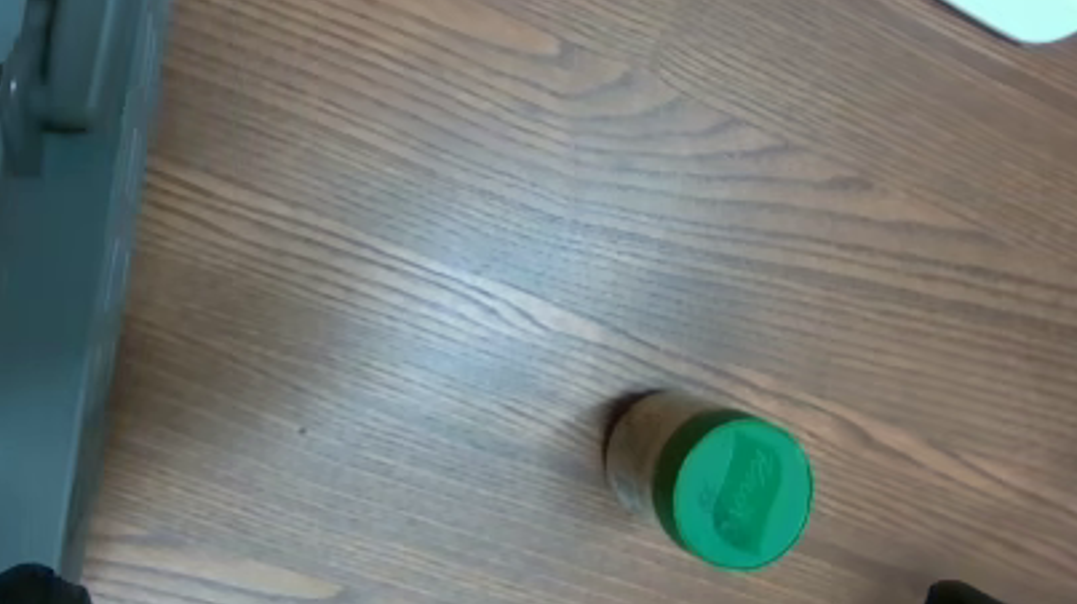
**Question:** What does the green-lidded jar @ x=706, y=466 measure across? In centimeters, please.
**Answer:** Around 5.9 centimeters across.

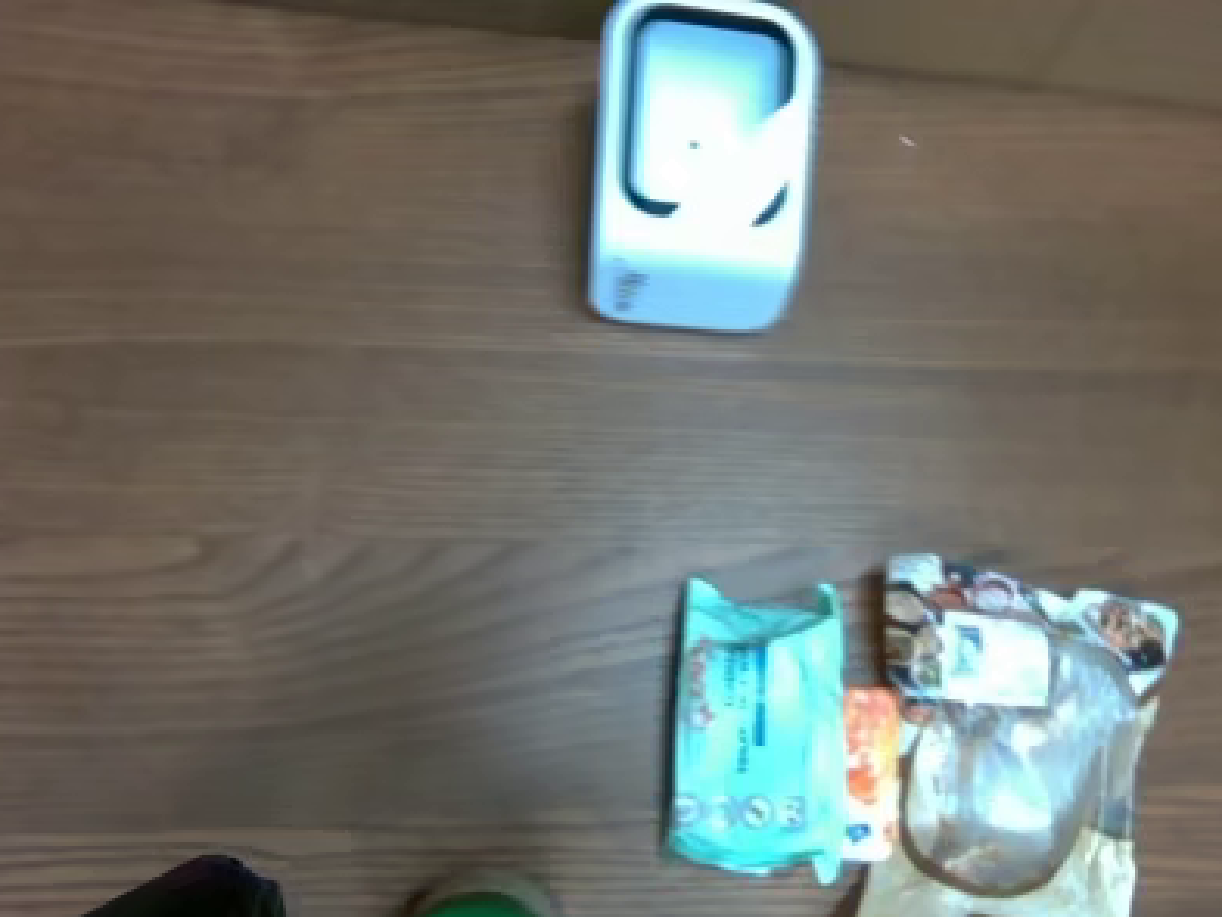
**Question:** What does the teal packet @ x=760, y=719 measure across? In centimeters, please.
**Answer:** Around 7.1 centimeters across.

